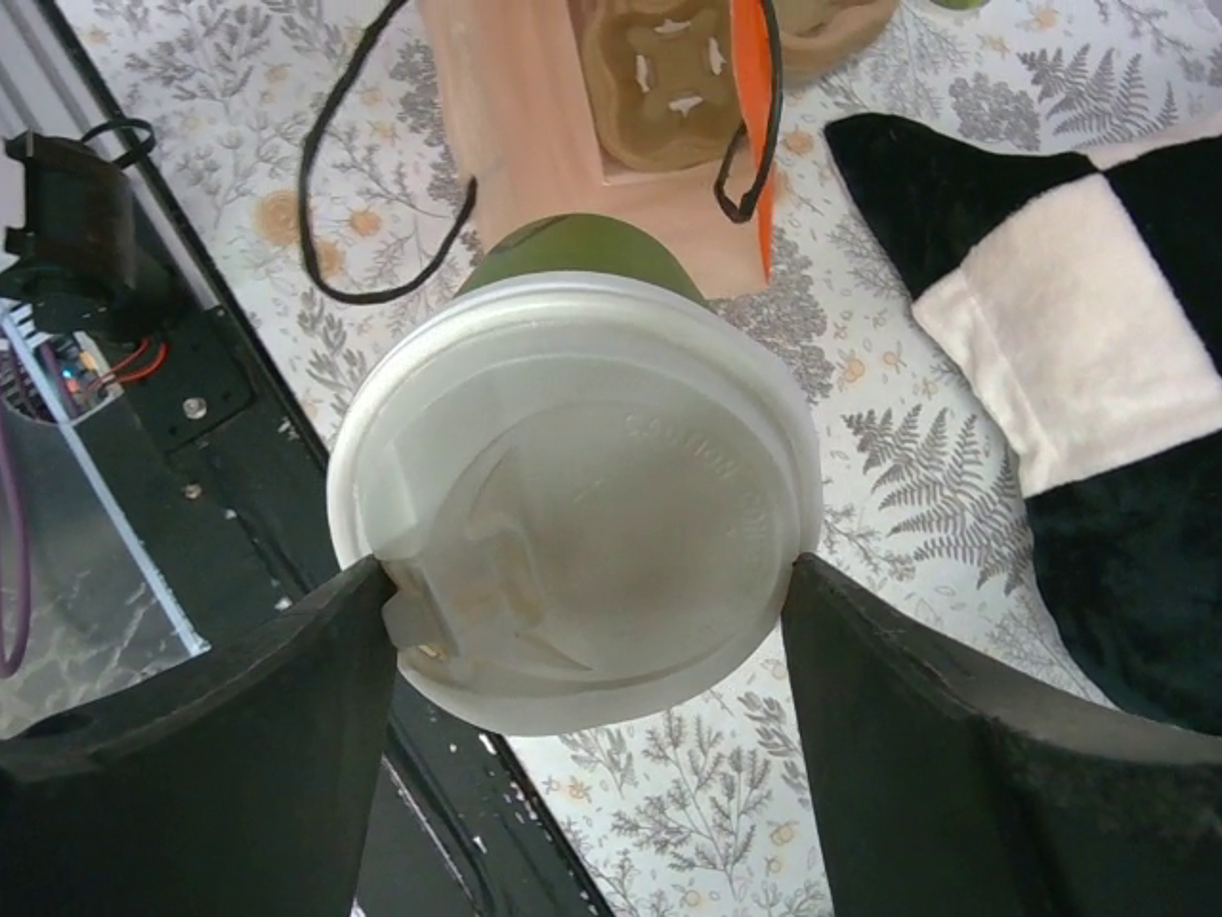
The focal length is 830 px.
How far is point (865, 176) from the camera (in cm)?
54.5
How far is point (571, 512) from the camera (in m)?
0.14
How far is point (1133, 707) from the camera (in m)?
0.47
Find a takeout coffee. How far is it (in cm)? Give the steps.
Position in the image: (577, 488)
Opposite edges: (409, 336), (739, 666)
Size in pixels = sqrt((739 - 409)^2 + (666 - 336)^2) = 467 px
Actual size ≈ 8.3 cm
Distance from the camera = focal length * actual size / size in pixels = 830 * 8.3 / 467 = 14.8 cm
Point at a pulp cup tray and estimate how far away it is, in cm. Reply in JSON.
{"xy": [661, 67], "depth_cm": 51.8}
